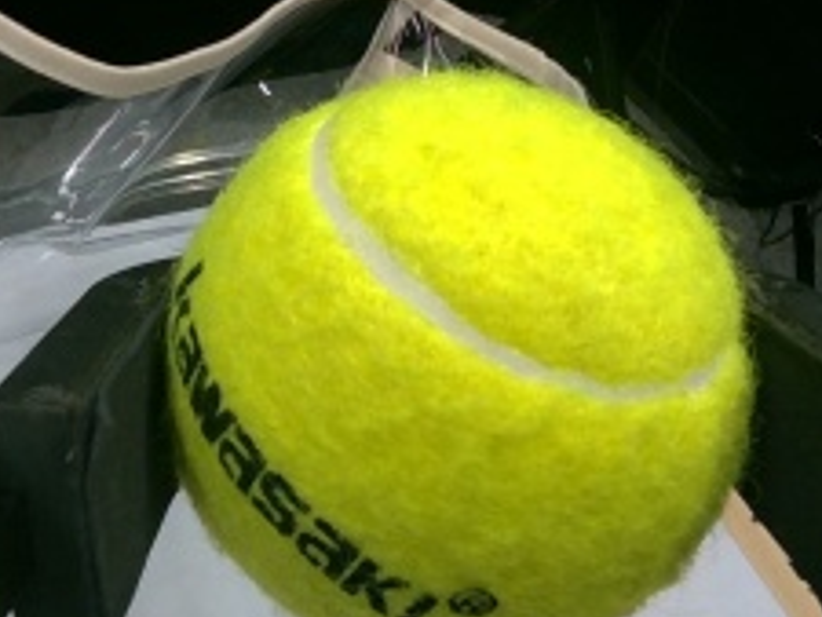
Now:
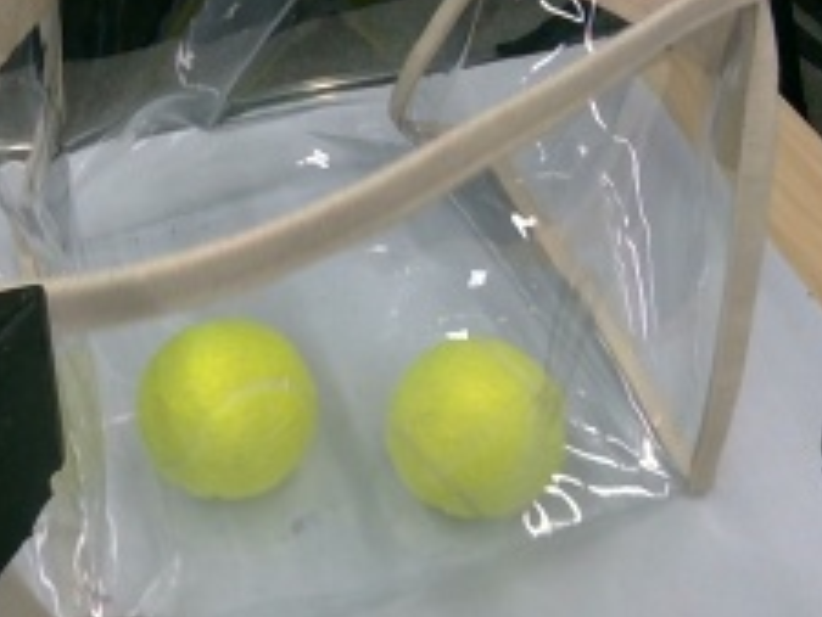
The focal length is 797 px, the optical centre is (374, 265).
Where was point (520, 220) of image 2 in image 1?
hidden
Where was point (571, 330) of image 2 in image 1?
hidden
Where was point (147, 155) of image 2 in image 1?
[10, 273]
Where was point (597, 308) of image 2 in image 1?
hidden
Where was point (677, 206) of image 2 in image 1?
hidden
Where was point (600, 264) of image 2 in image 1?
hidden
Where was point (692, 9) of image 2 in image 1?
hidden
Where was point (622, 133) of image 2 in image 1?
hidden
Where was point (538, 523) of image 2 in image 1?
out of view
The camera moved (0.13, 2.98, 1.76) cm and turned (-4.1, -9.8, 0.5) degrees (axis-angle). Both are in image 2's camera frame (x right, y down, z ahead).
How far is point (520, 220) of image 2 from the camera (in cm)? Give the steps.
Same point in image 1: hidden, so can't triangulate
Estimated depth: about 40.3 cm
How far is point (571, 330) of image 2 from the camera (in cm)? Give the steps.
Same point in image 1: hidden, so can't triangulate
Estimated depth: about 36.7 cm
